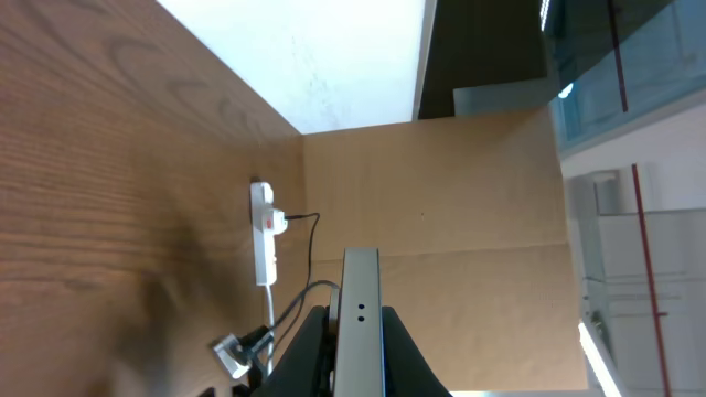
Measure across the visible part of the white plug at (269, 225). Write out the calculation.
Real size ≈ 20.6 cm
Endpoints: (267, 184), (273, 283)
Size in the image = √((273 - 267)² + (283 - 184)²) = 99 px
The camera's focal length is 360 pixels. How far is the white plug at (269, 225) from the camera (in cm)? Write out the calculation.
Distance from the camera = focal length × real size / size in the image = 360 × 20.6 / 99 = 74.9 cm
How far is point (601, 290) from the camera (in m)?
2.835
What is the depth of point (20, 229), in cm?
27.3
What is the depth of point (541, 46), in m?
1.015
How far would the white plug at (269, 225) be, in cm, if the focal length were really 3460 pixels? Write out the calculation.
Distance from the camera = focal length × real size / size in the image = 3460 × 20.6 / 99 = 720.0 cm
